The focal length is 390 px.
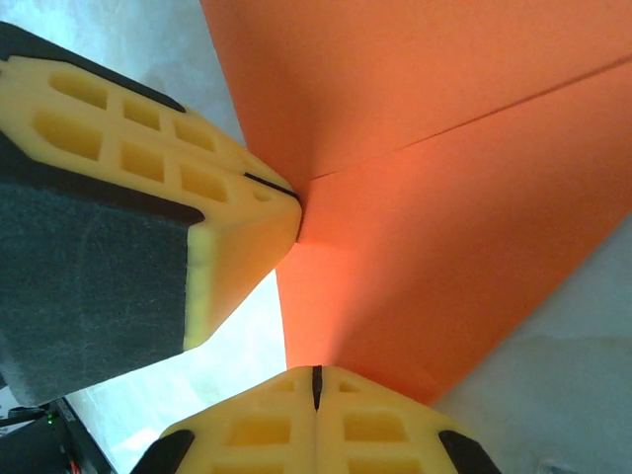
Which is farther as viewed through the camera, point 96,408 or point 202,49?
point 96,408

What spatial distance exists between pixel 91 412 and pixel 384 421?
0.353 metres

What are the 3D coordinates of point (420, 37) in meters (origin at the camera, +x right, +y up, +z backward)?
(0.019, 0.037, -0.070)

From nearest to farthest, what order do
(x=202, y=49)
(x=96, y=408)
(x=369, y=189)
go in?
(x=369, y=189)
(x=202, y=49)
(x=96, y=408)

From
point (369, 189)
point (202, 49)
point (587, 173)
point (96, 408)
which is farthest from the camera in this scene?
point (96, 408)

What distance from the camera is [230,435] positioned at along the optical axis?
68mm

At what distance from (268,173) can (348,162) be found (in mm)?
22

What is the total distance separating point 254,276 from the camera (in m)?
0.089

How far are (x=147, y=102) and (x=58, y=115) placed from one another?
0.085ft

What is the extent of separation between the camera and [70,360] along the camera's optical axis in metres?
0.071

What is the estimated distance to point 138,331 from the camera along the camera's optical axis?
73 millimetres

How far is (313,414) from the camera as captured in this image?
0.069m

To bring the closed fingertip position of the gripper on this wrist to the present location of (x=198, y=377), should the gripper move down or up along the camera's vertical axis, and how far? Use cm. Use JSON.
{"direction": "down", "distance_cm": 2.4}

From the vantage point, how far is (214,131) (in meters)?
0.097

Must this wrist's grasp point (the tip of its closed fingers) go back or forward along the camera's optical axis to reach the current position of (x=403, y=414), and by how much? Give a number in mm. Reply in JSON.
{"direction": "back", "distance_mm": 24}

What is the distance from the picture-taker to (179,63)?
0.405 feet

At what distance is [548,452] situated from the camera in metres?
0.071

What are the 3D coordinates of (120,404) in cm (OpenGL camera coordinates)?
(-13.2, -11.1, -26.1)

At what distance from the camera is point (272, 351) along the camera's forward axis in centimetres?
12.4

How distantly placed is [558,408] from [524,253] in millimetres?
29

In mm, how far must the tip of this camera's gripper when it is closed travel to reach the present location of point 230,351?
59

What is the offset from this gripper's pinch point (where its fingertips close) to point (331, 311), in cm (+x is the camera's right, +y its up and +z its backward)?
(0.3, 1.7, -0.7)

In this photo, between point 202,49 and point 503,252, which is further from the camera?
point 202,49

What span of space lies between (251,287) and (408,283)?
3.6cm

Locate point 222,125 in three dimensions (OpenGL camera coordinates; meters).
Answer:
(-0.028, 0.034, -0.115)

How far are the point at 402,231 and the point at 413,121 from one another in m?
0.022

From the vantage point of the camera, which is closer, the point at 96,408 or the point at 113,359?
the point at 113,359
